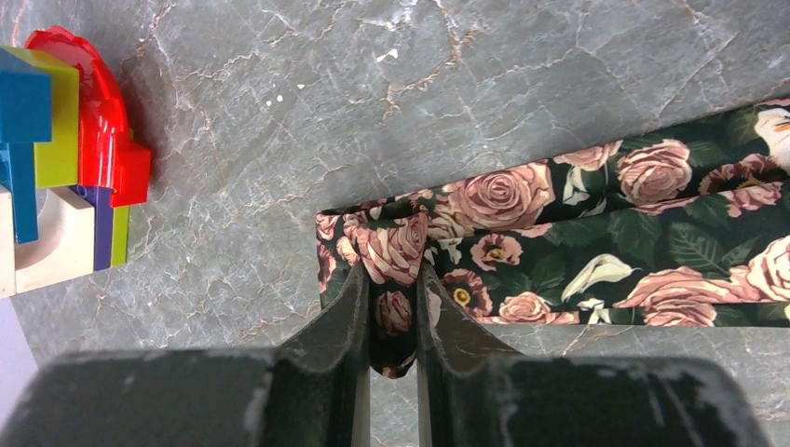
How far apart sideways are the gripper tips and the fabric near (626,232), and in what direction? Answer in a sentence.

That's 7.0 cm to the right.

